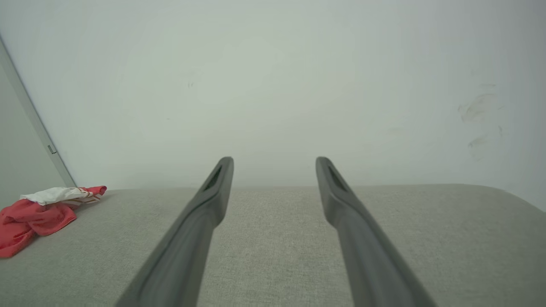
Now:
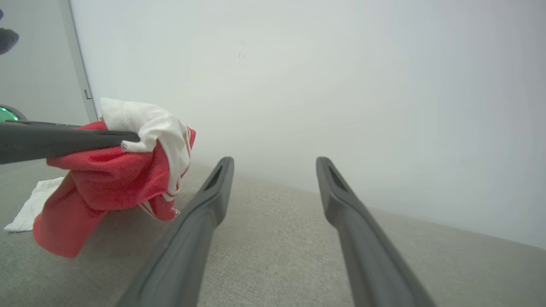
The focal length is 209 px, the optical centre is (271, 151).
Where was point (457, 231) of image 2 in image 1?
[392, 187]
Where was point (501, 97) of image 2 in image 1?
[406, 72]
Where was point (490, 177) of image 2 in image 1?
[417, 137]
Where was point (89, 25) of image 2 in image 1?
[39, 84]
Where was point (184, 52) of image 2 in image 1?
[137, 91]
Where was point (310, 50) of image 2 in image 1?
[247, 67]
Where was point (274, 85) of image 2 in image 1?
[225, 103]
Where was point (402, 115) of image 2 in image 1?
[335, 104]
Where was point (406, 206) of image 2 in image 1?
[360, 177]
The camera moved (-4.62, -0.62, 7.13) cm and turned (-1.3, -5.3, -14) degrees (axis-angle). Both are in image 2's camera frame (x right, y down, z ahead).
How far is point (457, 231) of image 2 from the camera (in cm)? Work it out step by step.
Match in image 1: (392, 187)
Lens distortion: too large to triangulate
Depth by eye ≈ 34.0 cm
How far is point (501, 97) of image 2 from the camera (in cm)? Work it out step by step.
Match in image 1: (406, 72)
Lens distortion: too large to triangulate
Depth by eye ≈ 38.5 cm
